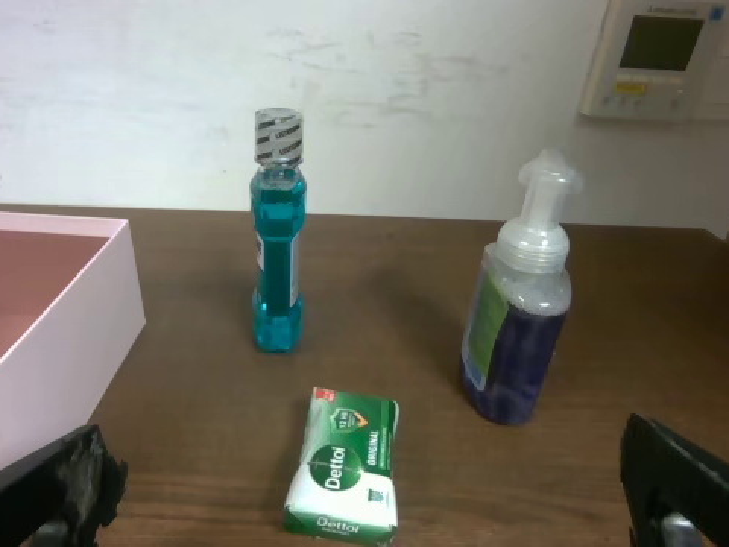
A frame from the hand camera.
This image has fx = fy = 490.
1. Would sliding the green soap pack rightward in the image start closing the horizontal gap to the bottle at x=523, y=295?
yes
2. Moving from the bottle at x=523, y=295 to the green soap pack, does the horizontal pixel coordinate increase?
no
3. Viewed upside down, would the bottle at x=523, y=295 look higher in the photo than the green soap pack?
no
